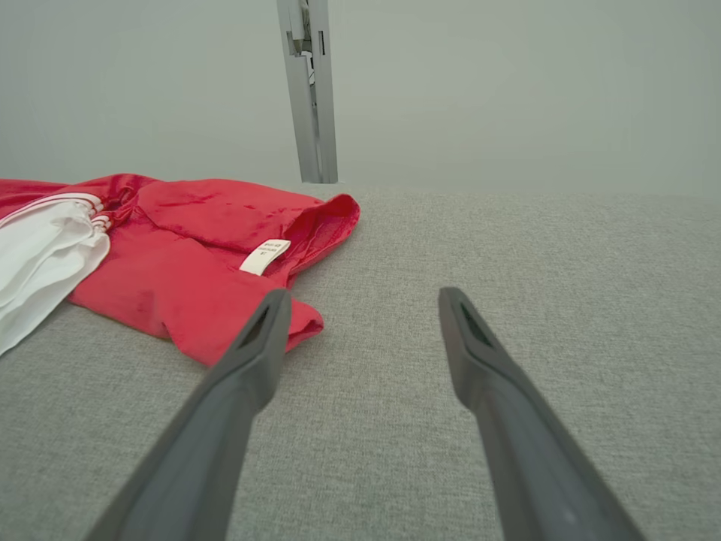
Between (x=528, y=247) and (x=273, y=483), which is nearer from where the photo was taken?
(x=273, y=483)

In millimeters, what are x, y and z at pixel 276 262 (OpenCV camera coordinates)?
(-57, -5, 248)

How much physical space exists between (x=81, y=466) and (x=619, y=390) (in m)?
0.270

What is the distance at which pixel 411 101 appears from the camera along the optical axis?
65.2 centimetres

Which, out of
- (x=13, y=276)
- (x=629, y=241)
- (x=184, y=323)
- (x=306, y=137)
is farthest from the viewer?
(x=306, y=137)

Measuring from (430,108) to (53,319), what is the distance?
622 millimetres

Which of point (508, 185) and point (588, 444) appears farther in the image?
point (508, 185)

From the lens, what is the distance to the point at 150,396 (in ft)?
0.632

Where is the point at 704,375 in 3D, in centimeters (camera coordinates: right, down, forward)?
(18.8, 5.7, 20.0)

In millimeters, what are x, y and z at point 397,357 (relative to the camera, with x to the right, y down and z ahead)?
(21, 49, 210)

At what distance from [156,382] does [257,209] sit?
0.143 meters

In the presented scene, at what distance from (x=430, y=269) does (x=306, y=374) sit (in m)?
0.124

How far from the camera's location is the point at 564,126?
646 mm

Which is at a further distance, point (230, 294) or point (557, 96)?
point (557, 96)

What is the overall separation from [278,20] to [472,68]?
33.3 cm

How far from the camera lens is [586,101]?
61.8 centimetres

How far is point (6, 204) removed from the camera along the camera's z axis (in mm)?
317

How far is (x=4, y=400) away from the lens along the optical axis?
19.3 cm

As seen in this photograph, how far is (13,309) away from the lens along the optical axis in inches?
9.29

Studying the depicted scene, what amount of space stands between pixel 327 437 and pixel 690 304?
0.252 meters

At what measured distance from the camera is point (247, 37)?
2.042ft

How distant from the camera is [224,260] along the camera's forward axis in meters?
0.274

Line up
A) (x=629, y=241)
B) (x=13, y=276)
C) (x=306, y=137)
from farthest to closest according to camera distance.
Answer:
(x=306, y=137), (x=629, y=241), (x=13, y=276)
